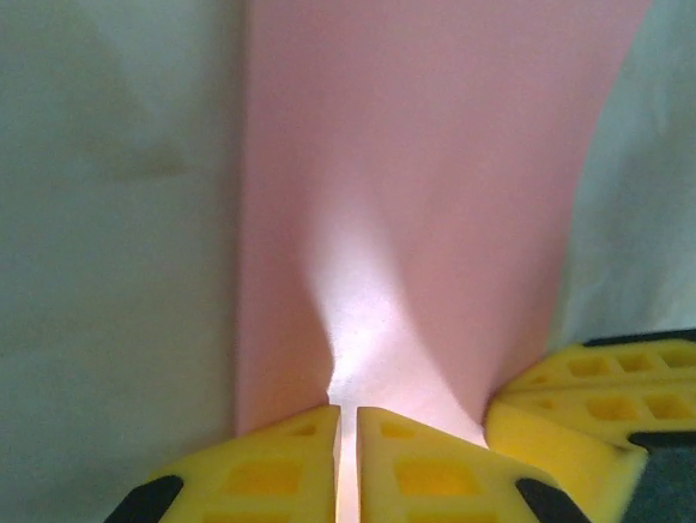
Give me the depth of the spot at pixel (604, 110). Report lengths in centimeters.
12.3 centimeters.
Give the depth of the spot at pixel (363, 161) relative to the camera. Report lengths in centimeters.
8.1 centimeters.
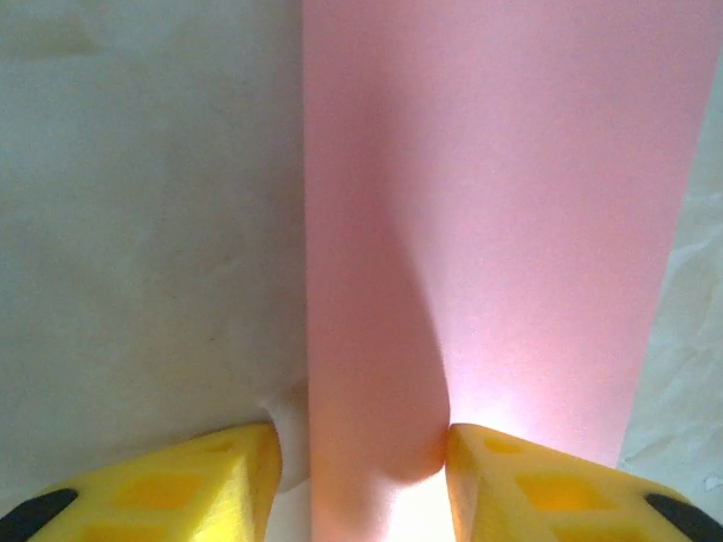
Give me the depth of the spot at pixel (437, 369). Report lengths in centimeters.
9.8 centimeters.
Give the depth of the spot at pixel (72, 491) relative to the camera. Report lengths in centimeters.
6.3 centimeters.
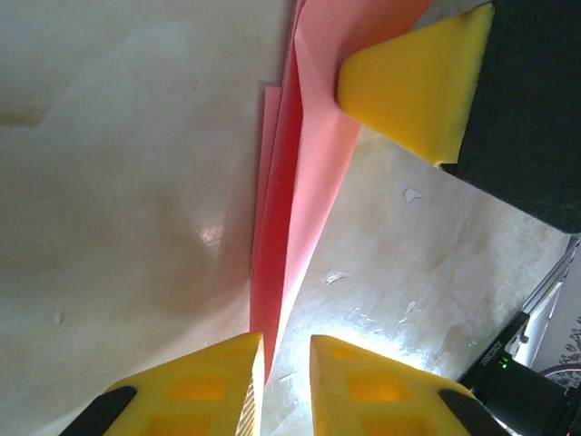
Give me the depth of the spot at pixel (477, 14). Report lengths in centimeters.
7.1 centimeters.
Give the depth of the spot at pixel (472, 350) relative to the camera. Report lengths in centimeters.
32.7 centimeters.
